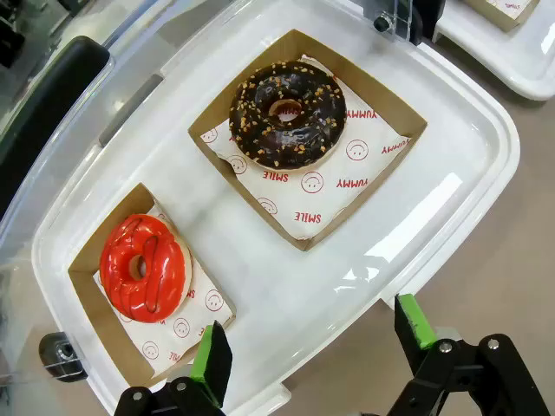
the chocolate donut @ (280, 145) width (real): 9 cm
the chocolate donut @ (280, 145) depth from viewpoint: 22 cm
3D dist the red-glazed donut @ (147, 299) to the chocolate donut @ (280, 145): 16 cm
